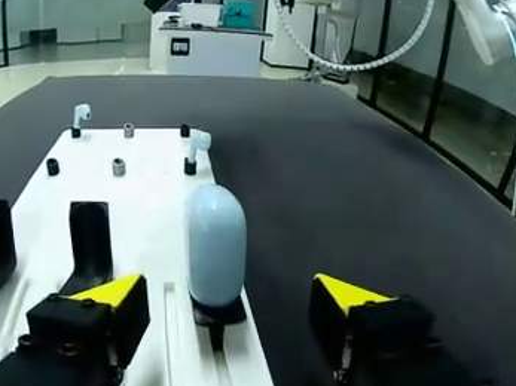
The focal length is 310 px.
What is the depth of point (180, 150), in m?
0.30
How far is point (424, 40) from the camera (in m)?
2.48
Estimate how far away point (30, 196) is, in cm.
20.3
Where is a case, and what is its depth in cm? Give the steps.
Pixel: (216, 244)
Edges: (189, 246), (244, 246)
Span in pixels = 244 - 189 = 55 px
Physical span: about 2.0 cm
Distance from the camera = focal length * physical span / span in pixels = 310 * 2.0 / 55 = 11.3 cm
